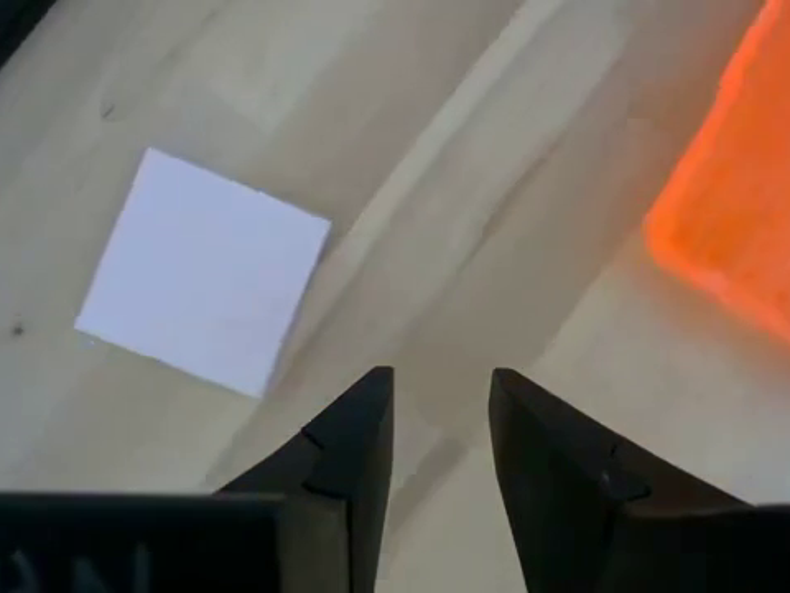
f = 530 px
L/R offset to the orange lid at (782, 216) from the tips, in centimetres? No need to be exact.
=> 15 centimetres to the right.
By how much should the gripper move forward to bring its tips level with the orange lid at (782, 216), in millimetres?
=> 126 millimetres.
